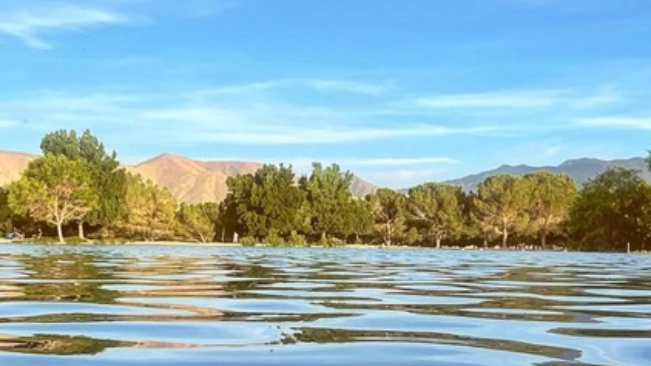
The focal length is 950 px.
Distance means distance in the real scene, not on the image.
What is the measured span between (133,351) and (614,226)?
252 feet

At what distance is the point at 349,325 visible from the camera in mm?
6590

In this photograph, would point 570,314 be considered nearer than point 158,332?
No

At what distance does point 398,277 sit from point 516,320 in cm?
864

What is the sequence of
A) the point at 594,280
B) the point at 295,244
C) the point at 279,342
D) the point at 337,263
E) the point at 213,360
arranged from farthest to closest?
the point at 295,244 > the point at 337,263 > the point at 594,280 > the point at 279,342 > the point at 213,360

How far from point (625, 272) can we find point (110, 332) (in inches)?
625

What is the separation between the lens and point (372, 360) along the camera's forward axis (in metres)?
4.61

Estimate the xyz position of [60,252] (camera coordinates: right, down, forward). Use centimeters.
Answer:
(-980, 258, 3545)

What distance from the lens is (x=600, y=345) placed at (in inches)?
213

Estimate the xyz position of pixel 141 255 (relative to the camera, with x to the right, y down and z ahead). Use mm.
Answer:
(-6082, 2404, 31505)

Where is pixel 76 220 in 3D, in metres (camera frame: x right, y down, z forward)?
(-20.61, 3.09, 79.28)

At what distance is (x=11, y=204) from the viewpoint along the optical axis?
249 ft

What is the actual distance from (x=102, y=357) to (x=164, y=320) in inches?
85.4

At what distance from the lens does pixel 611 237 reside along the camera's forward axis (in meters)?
77.9

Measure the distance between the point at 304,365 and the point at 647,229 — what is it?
7376cm

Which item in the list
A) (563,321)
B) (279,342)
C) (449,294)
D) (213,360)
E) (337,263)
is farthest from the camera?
(337,263)

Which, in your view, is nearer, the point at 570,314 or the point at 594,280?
the point at 570,314

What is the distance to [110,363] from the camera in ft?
14.3

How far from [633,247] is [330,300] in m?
70.3

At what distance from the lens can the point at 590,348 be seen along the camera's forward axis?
17.2 feet

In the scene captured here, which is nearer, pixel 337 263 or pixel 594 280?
pixel 594 280

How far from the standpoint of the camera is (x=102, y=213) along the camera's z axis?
8017 centimetres

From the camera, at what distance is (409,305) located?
28.8 ft
